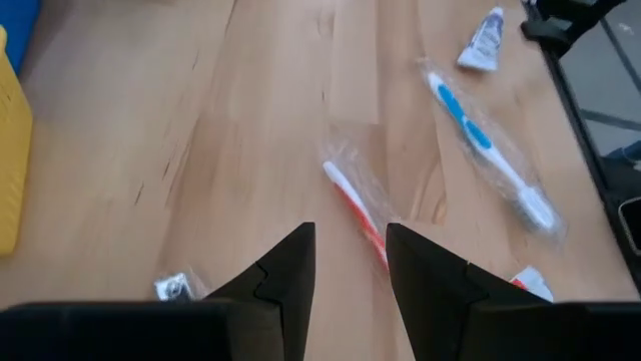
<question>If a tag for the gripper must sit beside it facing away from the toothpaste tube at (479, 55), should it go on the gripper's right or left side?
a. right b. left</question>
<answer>b. left</answer>
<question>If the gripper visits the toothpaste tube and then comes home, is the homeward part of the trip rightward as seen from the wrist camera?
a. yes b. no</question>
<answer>b. no</answer>
